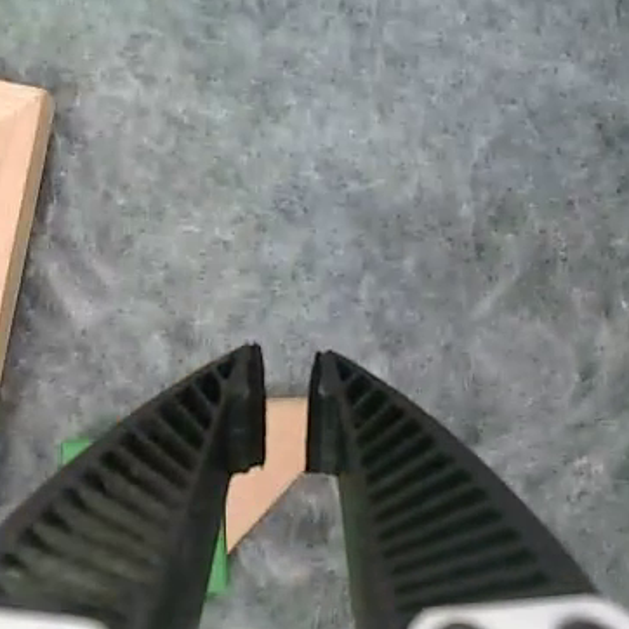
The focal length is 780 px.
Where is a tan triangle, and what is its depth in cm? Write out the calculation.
Position in the image: (278, 440)
Edge pixels: (236, 546), (301, 399)
Apparent size = √((301 − 236)² + (546 − 399)²) = 161 px
Real size ≈ 3.8 cm
Depth = focal length × real size ÷ apparent size = 780 × 3.8 ÷ 161 = 18.4 cm
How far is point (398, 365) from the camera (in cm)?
19.3
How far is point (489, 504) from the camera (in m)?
0.09
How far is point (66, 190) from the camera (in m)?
0.19
